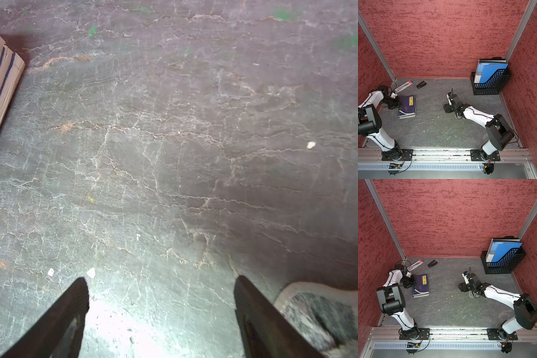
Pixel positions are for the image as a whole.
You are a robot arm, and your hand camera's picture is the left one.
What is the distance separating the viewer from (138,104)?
239 millimetres

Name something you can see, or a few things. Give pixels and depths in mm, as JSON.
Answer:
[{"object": "cloth", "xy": [341, 316], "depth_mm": 153}]

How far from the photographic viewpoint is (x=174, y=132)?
22.3 centimetres

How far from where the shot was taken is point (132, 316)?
0.19m

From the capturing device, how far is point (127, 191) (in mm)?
215

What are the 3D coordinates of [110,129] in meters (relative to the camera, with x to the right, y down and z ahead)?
(-0.084, -0.057, 0.237)

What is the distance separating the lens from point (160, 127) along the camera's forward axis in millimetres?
227

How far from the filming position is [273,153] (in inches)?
7.98

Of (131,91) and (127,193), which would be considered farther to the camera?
(131,91)

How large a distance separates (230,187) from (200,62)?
143 mm

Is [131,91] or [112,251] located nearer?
[112,251]

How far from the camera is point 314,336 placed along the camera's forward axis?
0.16 m

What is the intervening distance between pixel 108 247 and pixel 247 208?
143 mm

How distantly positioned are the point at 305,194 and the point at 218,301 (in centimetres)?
11.6

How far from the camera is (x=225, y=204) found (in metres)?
0.20

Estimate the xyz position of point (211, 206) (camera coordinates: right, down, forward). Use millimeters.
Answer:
(30, 24, 199)

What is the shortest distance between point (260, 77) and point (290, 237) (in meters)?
0.15

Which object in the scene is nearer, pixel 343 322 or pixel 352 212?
pixel 343 322
